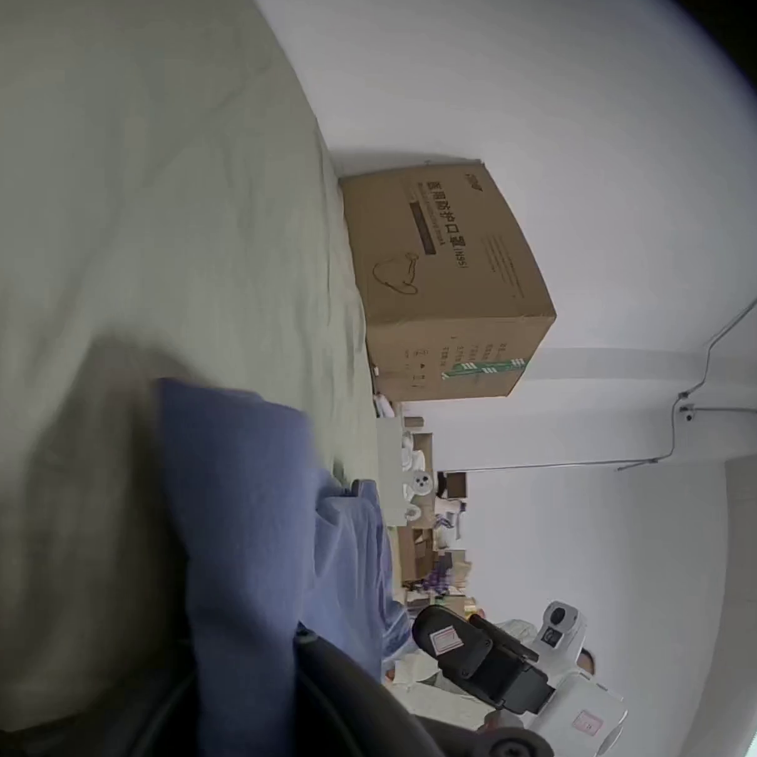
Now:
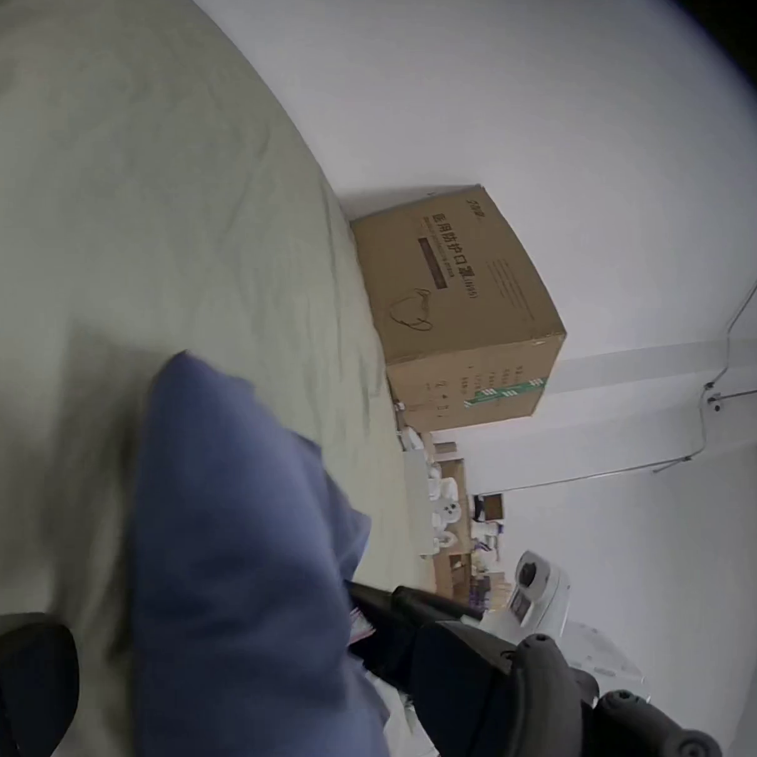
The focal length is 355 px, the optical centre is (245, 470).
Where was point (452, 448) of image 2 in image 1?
[419, 423]
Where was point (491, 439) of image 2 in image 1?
[462, 416]
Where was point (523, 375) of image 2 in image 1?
[506, 353]
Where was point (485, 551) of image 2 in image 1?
[447, 528]
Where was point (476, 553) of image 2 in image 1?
[438, 529]
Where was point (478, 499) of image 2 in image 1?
[442, 475]
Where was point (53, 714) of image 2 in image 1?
on the gripper
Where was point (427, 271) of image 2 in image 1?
[417, 236]
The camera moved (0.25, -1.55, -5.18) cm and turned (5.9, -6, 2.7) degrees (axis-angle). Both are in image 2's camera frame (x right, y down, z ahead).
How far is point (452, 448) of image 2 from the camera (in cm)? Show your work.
In image 1: (419, 423)
Lens distortion: too large to triangulate
Depth by eye ~ 262.7 cm
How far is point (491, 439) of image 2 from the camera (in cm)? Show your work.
In image 1: (462, 416)
Lens distortion: too large to triangulate
Depth by eye ~ 257.1 cm
